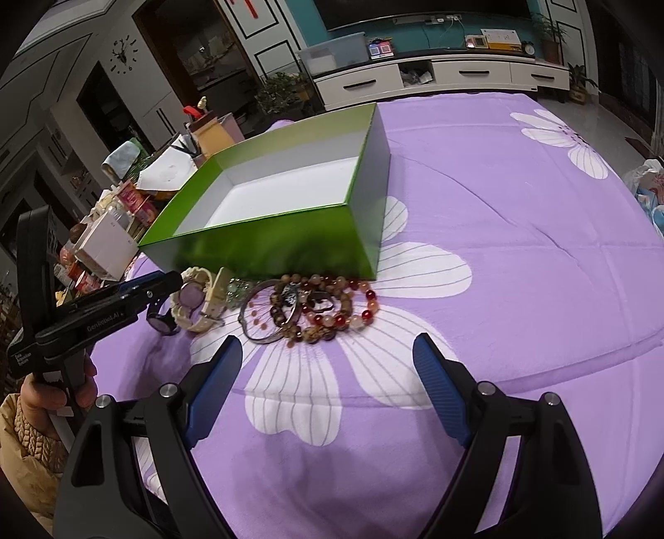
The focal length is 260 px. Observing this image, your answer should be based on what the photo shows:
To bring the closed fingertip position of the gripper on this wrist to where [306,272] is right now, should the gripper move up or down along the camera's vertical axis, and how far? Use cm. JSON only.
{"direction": "up", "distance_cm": 3.4}

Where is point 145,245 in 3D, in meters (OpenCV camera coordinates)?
(-0.212, -0.028, 0.241)

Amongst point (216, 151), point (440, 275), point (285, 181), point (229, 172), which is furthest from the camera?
point (216, 151)

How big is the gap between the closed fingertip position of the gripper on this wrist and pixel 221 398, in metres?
0.06

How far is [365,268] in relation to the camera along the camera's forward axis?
18.3cm

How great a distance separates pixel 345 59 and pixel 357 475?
6.480 ft

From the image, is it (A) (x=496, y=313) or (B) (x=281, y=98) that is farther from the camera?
(B) (x=281, y=98)

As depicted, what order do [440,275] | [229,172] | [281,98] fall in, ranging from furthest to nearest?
[281,98]
[229,172]
[440,275]

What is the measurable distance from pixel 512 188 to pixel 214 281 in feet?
0.99

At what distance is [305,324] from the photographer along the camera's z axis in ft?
0.63

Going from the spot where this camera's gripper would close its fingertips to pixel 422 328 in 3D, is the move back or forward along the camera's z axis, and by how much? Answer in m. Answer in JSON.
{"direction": "forward", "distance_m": 0.027}

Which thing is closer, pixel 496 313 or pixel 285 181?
pixel 496 313

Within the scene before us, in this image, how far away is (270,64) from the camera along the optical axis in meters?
1.57

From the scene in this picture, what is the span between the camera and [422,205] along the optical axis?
226 millimetres

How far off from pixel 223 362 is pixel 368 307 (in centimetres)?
11.0

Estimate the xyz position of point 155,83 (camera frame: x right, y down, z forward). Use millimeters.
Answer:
(-1811, -1947, 1652)

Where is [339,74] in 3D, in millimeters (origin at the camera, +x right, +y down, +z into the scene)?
(78, -1339, 1372)

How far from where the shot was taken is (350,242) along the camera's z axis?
0.538ft

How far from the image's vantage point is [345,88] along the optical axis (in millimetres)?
1462

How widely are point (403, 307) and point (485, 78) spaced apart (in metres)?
1.95

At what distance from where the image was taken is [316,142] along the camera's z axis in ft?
1.03

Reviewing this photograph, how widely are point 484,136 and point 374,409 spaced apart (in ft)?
1.15

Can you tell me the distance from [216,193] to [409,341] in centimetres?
36.2

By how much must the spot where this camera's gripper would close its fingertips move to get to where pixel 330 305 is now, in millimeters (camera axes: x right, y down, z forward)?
(0, -9, 66)

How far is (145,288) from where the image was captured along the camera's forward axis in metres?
0.17

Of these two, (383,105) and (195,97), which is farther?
(195,97)

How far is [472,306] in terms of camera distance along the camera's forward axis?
0.15 m
